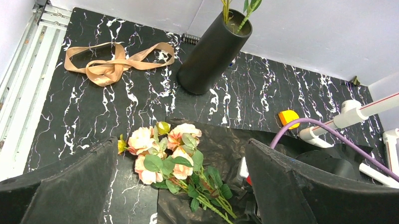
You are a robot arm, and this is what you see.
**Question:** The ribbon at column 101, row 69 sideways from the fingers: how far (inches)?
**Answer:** 7.5 in left.

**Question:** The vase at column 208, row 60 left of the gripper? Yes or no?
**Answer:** No.

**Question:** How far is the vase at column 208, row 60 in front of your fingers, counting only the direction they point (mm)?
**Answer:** 306 mm.

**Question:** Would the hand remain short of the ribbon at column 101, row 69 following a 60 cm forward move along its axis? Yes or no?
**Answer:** No.

